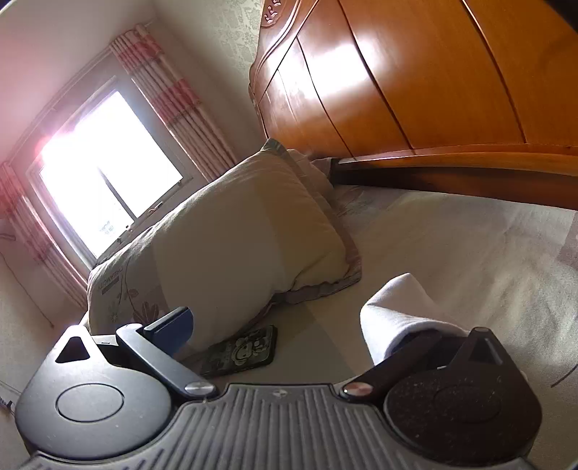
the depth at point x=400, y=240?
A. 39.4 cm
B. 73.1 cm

A. 39.4 cm

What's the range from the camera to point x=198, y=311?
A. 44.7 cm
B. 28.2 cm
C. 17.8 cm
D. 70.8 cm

A. 44.7 cm

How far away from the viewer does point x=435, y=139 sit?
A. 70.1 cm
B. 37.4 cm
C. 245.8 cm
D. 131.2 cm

B. 37.4 cm

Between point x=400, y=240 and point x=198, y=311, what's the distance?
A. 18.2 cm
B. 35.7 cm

B. 35.7 cm

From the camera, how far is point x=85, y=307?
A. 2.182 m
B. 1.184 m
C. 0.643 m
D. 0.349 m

A. 2.182 m

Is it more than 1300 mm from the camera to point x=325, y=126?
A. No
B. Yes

A. No

